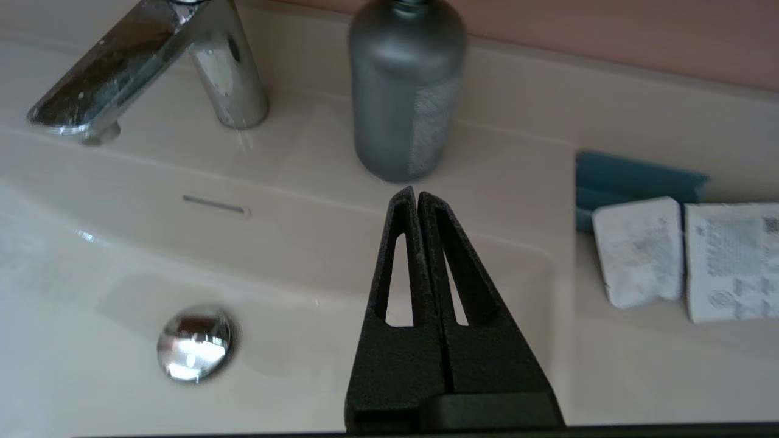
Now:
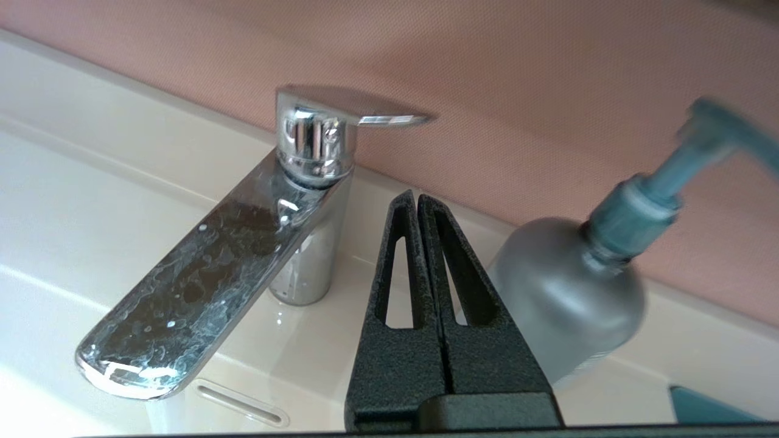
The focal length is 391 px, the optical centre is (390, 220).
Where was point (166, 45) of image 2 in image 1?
out of view
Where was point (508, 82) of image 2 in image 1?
out of view
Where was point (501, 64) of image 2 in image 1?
out of view
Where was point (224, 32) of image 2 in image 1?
out of view
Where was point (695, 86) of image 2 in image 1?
out of view
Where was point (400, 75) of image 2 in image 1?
out of view
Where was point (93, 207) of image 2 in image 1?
hidden
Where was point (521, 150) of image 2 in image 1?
out of view
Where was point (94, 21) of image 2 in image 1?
out of view
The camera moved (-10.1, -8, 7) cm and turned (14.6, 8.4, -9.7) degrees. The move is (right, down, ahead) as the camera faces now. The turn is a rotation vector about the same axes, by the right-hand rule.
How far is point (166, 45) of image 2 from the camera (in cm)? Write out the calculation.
Match in image 1: out of view, so can't triangulate
Estimated depth ≈ 25.8 cm
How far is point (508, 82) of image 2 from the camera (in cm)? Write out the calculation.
Match in image 1: out of view, so can't triangulate
Estimated depth ≈ 21.5 cm
